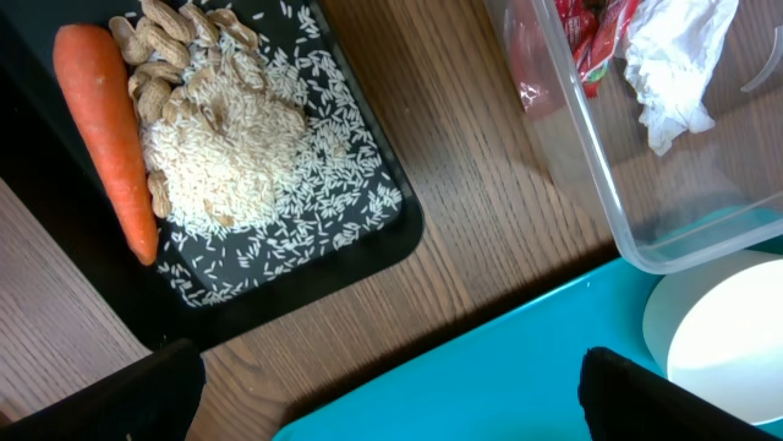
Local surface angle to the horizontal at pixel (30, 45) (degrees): 2°
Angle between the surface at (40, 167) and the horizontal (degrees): 87°
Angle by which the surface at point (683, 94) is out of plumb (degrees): 73°
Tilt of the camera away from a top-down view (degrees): 19°
